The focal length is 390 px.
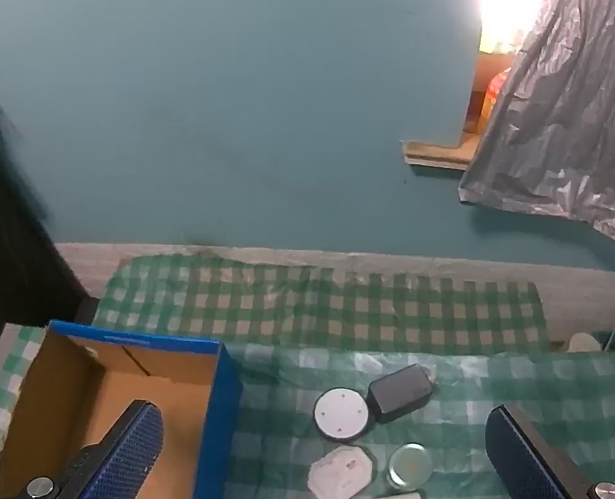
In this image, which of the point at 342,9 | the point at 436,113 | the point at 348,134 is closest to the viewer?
the point at 342,9

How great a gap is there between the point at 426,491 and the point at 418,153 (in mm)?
567

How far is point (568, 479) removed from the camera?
0.202ft

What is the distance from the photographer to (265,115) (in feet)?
2.315

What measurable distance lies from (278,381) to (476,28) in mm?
607

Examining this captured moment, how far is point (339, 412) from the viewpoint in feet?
1.281

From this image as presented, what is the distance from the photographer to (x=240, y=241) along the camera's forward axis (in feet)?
3.213

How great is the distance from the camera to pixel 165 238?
1.005m

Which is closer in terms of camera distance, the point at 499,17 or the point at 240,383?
the point at 240,383

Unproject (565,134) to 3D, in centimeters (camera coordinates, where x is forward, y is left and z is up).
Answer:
(58.8, -47.0, 22.9)

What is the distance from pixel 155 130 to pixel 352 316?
0.603 meters

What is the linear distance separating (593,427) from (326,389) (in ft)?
1.164

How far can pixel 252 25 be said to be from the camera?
1.879 ft

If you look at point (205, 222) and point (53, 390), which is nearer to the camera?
point (53, 390)

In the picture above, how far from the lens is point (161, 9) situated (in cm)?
55.0

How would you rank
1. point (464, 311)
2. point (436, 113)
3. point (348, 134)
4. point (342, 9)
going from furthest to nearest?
1. point (464, 311)
2. point (348, 134)
3. point (436, 113)
4. point (342, 9)

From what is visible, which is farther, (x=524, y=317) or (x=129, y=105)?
(x=524, y=317)

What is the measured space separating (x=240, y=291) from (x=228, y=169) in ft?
1.035

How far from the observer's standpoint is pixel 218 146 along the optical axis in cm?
76.9

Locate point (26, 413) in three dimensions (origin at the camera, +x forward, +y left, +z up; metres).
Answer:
(0.327, 0.319, -0.171)

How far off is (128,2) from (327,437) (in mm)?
742

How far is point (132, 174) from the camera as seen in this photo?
0.843 meters

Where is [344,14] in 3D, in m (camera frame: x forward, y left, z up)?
(0.543, -0.055, 0.379)
